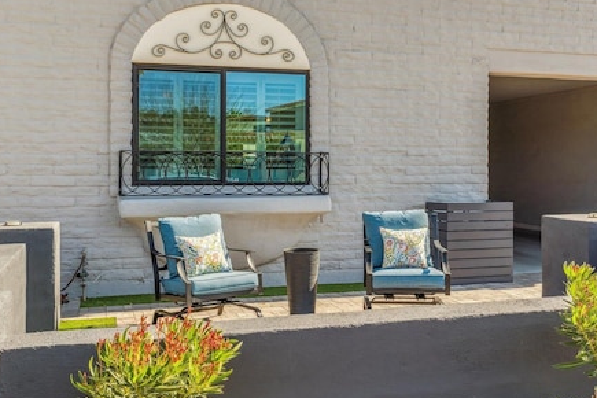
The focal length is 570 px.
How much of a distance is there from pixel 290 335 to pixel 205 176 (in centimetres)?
427

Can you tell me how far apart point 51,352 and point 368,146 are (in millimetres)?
5189

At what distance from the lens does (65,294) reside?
5767 millimetres

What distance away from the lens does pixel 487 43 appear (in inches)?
282

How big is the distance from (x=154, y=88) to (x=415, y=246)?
3.27m

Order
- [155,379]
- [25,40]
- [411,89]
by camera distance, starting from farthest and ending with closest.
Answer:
[411,89] > [25,40] > [155,379]

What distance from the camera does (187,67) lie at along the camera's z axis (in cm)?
626

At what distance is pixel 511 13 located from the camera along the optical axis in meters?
7.20

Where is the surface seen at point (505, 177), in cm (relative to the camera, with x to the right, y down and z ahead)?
(501, -52, 1372)

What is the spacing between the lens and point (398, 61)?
22.5 feet

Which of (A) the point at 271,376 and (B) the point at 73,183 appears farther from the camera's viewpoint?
(B) the point at 73,183

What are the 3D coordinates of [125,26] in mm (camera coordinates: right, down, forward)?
(-1857, -1850, 6007)

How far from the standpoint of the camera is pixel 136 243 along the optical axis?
6233 mm

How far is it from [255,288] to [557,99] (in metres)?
9.47

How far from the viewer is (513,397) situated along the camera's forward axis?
2600mm

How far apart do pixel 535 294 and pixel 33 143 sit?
5.61 metres

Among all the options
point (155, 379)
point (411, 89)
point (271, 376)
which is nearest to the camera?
point (155, 379)

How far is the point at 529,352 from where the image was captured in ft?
8.60

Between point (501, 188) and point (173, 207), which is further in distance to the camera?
point (501, 188)

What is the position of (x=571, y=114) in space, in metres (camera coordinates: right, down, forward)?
(5.55, -1.72, 11.47)

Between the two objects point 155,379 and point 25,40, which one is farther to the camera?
point 25,40

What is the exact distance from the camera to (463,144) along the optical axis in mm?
7184

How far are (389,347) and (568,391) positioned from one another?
963mm
